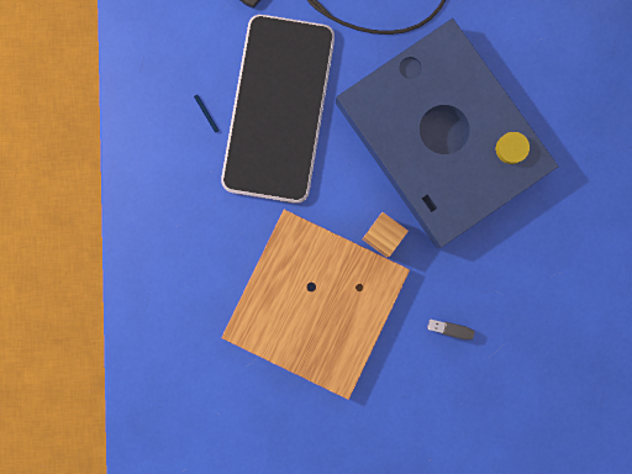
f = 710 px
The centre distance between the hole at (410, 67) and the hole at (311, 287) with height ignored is 0.184 m.
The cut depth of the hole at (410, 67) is 0.004 m.
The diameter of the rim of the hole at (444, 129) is 0.038 m.
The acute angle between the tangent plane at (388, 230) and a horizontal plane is 0°.
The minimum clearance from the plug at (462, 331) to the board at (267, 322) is 0.031 m.
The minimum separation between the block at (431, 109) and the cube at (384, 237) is 0.014 m.
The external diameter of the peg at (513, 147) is 0.023 m.
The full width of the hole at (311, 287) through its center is 0.008 m.
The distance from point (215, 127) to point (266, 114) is 0.042 m.
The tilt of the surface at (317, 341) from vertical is 90°.
